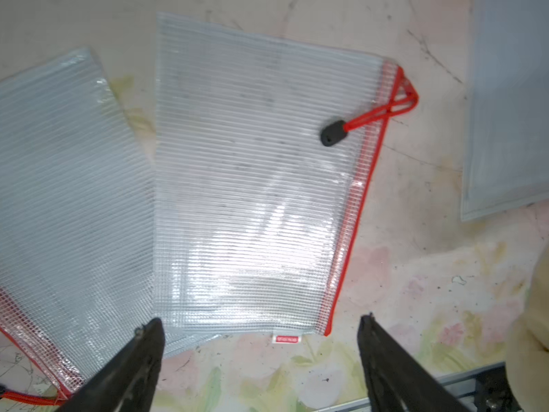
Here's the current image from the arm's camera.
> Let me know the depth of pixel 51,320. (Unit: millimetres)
205 millimetres
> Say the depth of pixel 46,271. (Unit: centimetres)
18.9 centimetres
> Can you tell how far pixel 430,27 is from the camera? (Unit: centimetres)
16.5 centimetres
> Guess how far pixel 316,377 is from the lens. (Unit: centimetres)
26.9 centimetres
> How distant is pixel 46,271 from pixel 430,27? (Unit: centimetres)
35.2 centimetres
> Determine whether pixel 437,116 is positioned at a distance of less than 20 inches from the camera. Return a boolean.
True
